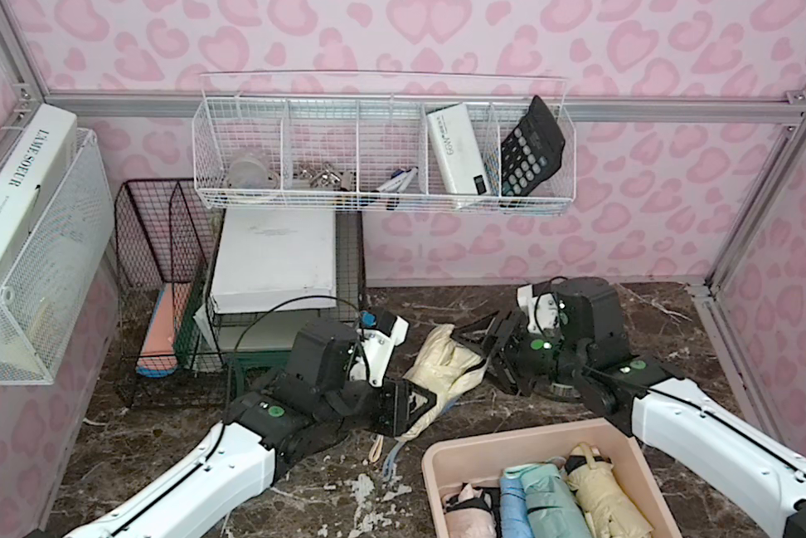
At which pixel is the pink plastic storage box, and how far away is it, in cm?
(537, 511), 82.1 cm
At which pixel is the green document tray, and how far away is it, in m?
(272, 335), 0.626 m
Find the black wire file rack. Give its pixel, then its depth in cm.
(186, 330), 107.6 cm
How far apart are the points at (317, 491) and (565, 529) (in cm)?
37.6
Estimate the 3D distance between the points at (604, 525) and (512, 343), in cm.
26.9
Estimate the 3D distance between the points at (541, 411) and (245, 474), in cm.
63.1
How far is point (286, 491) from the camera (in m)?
0.956
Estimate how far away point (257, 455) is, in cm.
55.2
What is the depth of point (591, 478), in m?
0.843
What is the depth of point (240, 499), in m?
0.553
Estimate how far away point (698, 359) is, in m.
1.114
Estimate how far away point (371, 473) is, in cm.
97.5
